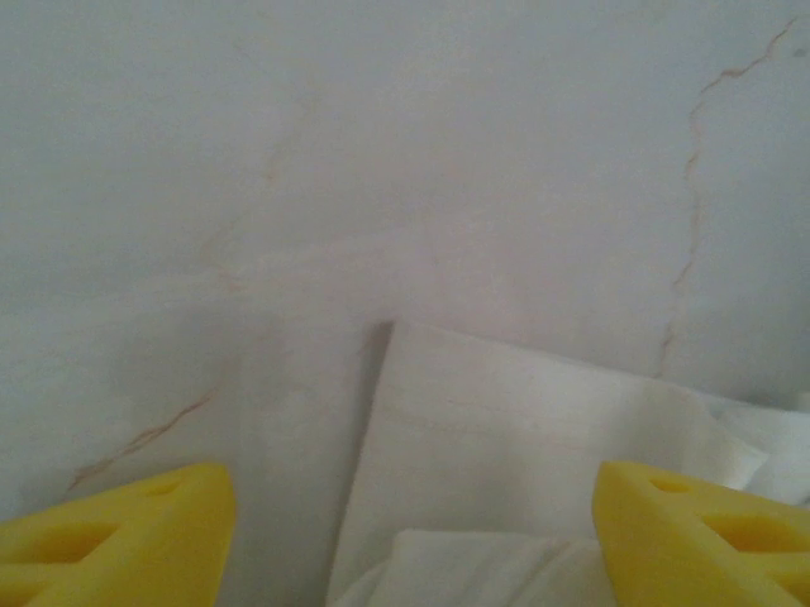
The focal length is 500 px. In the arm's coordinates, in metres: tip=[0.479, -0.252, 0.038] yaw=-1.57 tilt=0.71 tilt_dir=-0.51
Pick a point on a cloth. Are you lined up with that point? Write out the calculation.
Cloth: pixel (490, 436)
Going straight down, the gripper lands at: (392, 477)
Error right in the image ≈ 0.024 m
Error up in the image ≈ 0.007 m
Image right, in the arm's axes = (cos(yaw), sin(yaw)) = (cos(-1.57), sin(-1.57)) = (0.001, -1.000)
Image up, in the arm's axes = (-sin(yaw), cos(yaw)) = (1.000, 0.001)
Move = error right * image right + error up * image up = 0.024 * (0.001, -1.000) + 0.007 * (1.000, 0.001) = (0.007, -0.024) m
New position = tip + move = (0.479, -0.252) + (0.007, -0.024) = (0.486, -0.276) m
Distance to move = sqrt(0.007^2 + (-0.024)^2) = 0.025 m
Lined up (within 0.02 m)? 0.025 >= 0.02, so no
